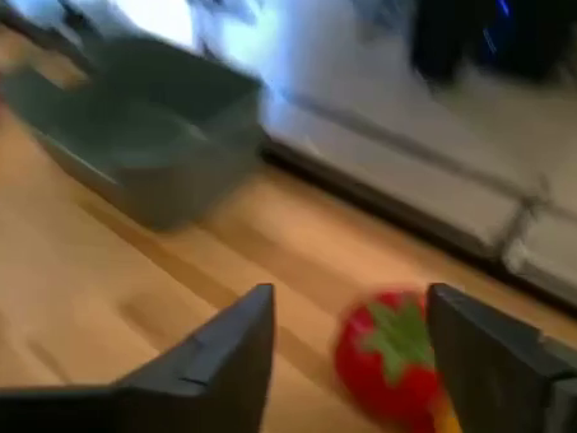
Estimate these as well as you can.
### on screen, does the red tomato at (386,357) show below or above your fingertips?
below

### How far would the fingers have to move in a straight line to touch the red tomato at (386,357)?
~10.6 centimeters

